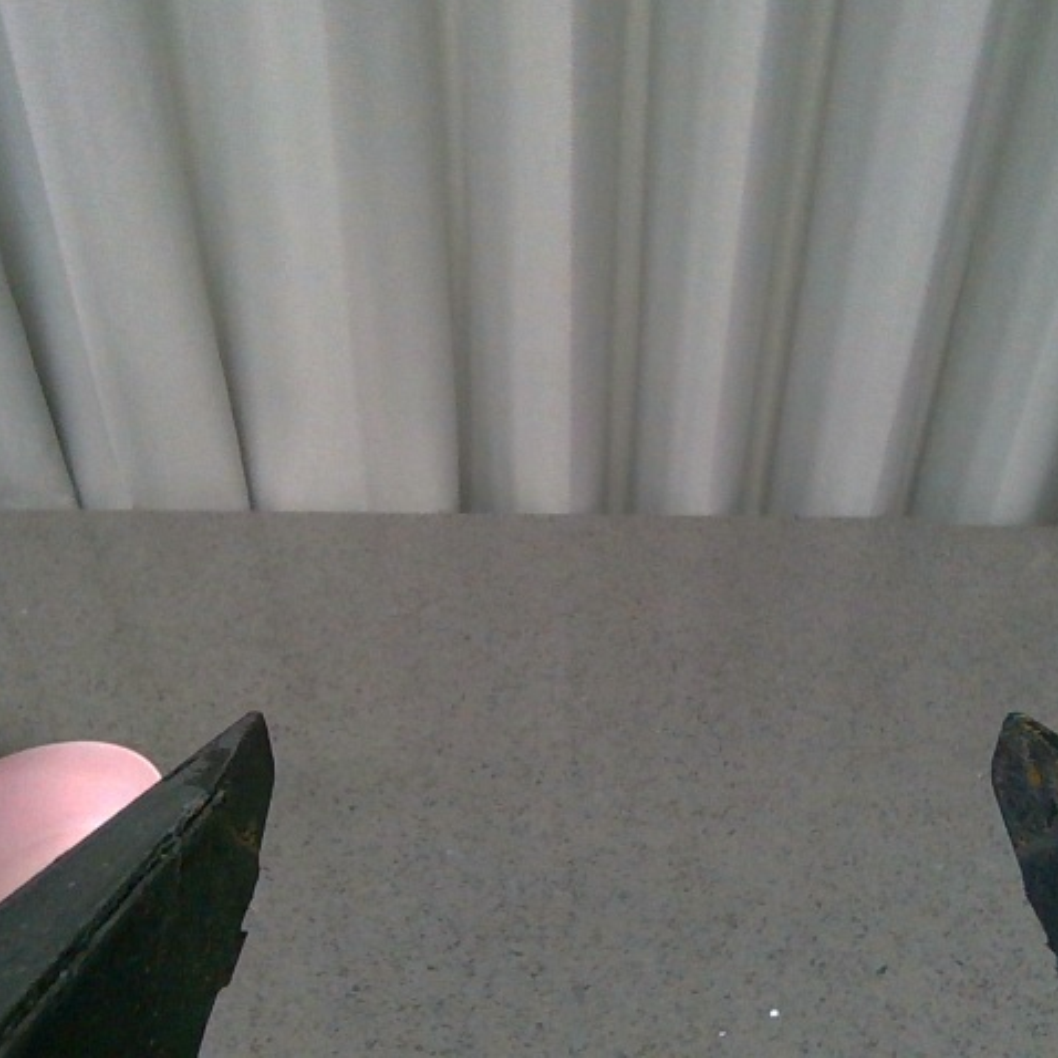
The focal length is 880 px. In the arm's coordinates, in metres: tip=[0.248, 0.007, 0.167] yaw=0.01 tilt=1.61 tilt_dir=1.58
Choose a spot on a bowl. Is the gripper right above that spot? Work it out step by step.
Bowl: pixel (23, 808)
Spot straight below the gripper: below the picture
Gap right in the picture: about -0.274 m
Gap up in the picture: about 0.243 m
Picture right, in the arm's axes = (cos(yaw), sin(yaw)) = (cos(0.01), sin(0.01)) = (1.000, 0.010)
Picture up, in the arm's axes = (-sin(yaw), cos(yaw)) = (-0.010, 1.000)
Move = gap right * picture right + gap up * picture up = -0.274 * (1.000, 0.010) + 0.243 * (-0.010, 1.000) = (-0.276, 0.240) m
New position = tip + move = (0.248, 0.007) + (-0.276, 0.240) = (-0.028, 0.247) m
Distance to move = sqrt((-0.276)^2 + 0.240^2) = 0.366 m
Lined up (within 0.02 m)? 0.366 >= 0.02, so no
